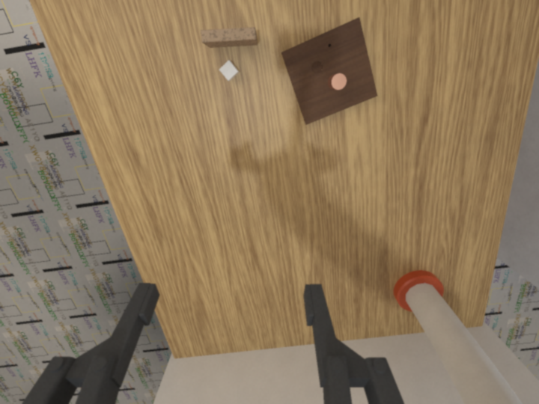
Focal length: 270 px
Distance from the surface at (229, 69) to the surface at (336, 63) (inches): 6
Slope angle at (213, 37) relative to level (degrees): 1
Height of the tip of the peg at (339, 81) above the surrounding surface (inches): 1
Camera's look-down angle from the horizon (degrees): 67
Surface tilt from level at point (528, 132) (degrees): 90
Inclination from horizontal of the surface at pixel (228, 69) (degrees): 0
